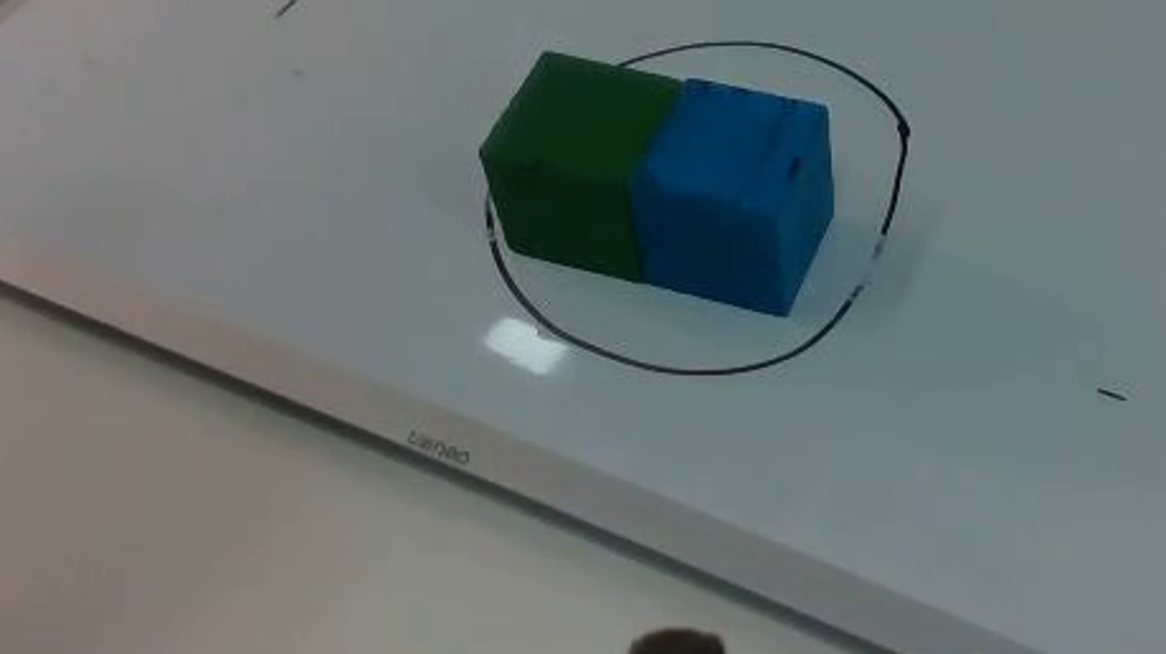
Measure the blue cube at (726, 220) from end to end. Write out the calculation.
Physical size ≈ 6.7 cm
Edges: (707, 298), (758, 91)
Size in the image = √((758 − 707)² + (298 − 91)²) = 213 px
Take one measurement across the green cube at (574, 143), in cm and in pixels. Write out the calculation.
Physical size ≈ 6.5 cm
Edges: (550, 260), (592, 62)
Size in the image = √((592 − 550)² + (260 − 62)²) = 202 px
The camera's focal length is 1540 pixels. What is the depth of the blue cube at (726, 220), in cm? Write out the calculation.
Depth = focal length × physical size ÷ size in the image = 1540 × 6.7 ÷ 213 = 48.4 cm
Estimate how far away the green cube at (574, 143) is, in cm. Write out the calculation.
Depth = focal length × physical size ÷ size in the image = 1540 × 6.5 ÷ 202 = 49.6 cm
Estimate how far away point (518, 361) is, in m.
0.484
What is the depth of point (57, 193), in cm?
54.3
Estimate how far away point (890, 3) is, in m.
0.591
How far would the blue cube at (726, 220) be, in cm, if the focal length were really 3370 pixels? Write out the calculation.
Depth = focal length × physical size ÷ size in the image = 3370 × 6.7 ÷ 213 = 106.0 cm
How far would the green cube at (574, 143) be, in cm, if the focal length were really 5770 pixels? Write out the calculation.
Depth = focal length × physical size ÷ size in the image = 5770 × 6.5 ÷ 202 = 185.7 cm
